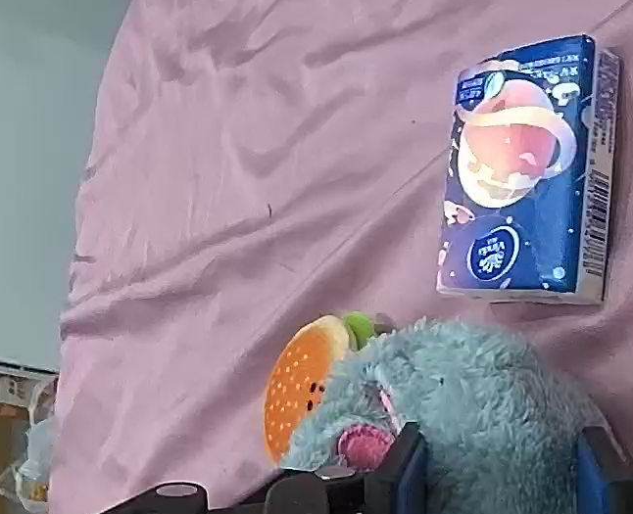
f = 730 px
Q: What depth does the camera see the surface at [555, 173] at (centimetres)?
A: 17.1
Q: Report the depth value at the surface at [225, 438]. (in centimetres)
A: 31.5
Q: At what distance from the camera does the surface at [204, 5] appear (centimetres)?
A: 45.4
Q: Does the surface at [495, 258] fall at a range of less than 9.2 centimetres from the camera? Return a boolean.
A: False
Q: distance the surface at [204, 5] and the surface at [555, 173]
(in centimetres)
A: 34.4
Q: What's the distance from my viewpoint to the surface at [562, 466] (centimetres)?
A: 12.1
